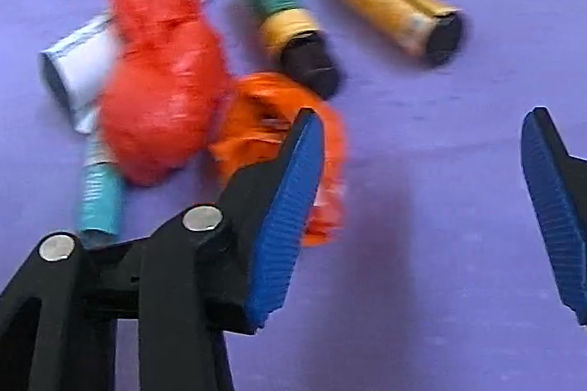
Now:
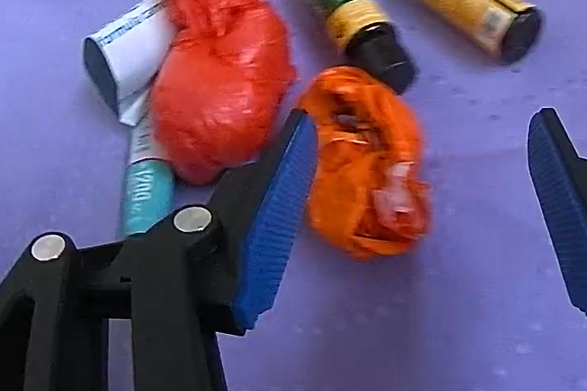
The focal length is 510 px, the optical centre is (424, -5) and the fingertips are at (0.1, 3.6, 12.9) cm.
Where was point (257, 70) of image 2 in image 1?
[192, 78]
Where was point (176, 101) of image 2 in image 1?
[120, 109]
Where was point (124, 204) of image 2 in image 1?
[78, 205]
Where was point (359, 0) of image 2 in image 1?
[290, 10]
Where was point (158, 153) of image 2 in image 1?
[108, 157]
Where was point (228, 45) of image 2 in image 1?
[165, 56]
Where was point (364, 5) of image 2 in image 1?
[295, 14]
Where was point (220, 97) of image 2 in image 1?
[157, 103]
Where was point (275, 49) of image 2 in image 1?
[208, 58]
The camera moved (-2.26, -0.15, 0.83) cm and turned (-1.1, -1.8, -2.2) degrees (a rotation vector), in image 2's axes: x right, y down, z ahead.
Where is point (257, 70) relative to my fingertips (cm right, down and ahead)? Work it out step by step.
In image 1: (192, 78)
Lens distortion: too large to triangulate
Depth by eye ≈ 15.0 cm
Right of the camera ≈ -5.1 cm
Down from the camera ≈ 2.3 cm
Offset = (right, down, depth) - fingertips = (-5.1, 2.3, 15.0) - (0.1, 3.6, 12.9) = (-5.2, -1.3, 2.1) cm
If I closed now, would that point be between the fingertips? no
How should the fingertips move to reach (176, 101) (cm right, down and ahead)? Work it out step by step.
In image 1: (120, 109)
Lens distortion: too large to triangulate
Depth by eye ≈ 13.8 cm
Right of the camera ≈ -7.5 cm
Down from the camera ≈ 3.2 cm
Offset = (right, down, depth) - fingertips = (-7.5, 3.2, 13.8) - (0.1, 3.6, 12.9) = (-7.6, -0.4, 0.9) cm
If I closed now, would that point be between the fingertips? no
